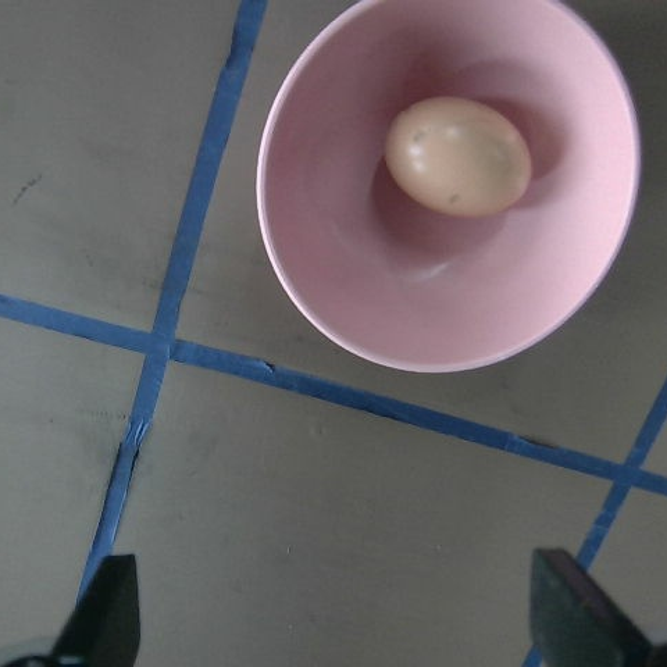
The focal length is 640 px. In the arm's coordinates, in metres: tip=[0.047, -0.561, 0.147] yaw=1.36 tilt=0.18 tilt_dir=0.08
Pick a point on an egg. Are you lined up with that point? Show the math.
Egg: at (459, 159)
Going straight down, the gripper lands at: (289, 376)
Error right in the picture ≈ 0.060 m
Error up in the picture ≈ 0.098 m
Picture right, in the arm's axes = (cos(yaw), sin(yaw)) = (cos(1.36), sin(1.36)) = (0.209, 0.978)
Picture up, in the arm's axes = (-sin(yaw), cos(yaw)) = (-0.978, 0.209)
Move = error right × picture right + error up × picture up = 0.060 × (0.209, 0.978) + 0.098 × (-0.978, 0.209) = (-0.083, 0.079) m
New position = tip + move = (0.047, -0.561) + (-0.083, 0.079) = (-0.036, -0.482) m
Distance to move = √((-0.083)² + 0.079²) = 0.115 m
Lined up (within 0.02 m)? 0.115 ≥ 0.02, so no
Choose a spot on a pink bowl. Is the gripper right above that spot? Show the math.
Pink bowl: at (416, 288)
Going straight down, the gripper lands at: (289, 376)
Error right in the picture ≈ 0.053 m
Error up in the picture ≈ 0.045 m
Picture right, in the arm's axes = (cos(yaw), sin(yaw)) = (cos(1.36), sin(1.36)) = (0.209, 0.978)
Picture up, in the arm's axes = (-sin(yaw), cos(yaw)) = (-0.978, 0.209)
Move = error right × picture right + error up × picture up = 0.053 × (0.209, 0.978) + 0.045 × (-0.978, 0.209) = (-0.033, 0.061) m
New position = tip + move = (0.047, -0.561) + (-0.033, 0.061) = (0.014, -0.500) m
Distance to move = √((-0.033)² + 0.061²) = 0.069 m
Lined up (within 0.02 m)? 0.069 ≥ 0.02, so no
